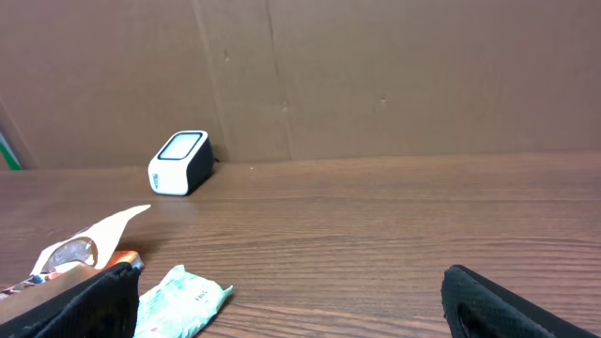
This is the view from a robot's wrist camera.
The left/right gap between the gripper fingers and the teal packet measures 4.7 inches left.
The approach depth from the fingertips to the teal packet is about 5.9 inches.
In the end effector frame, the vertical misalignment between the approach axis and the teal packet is 7.2 inches down.
